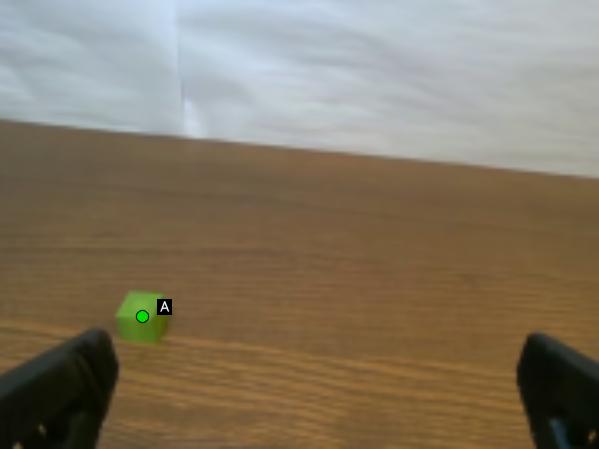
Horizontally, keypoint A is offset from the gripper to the left.
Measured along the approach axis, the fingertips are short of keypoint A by 15.4 centimetres.
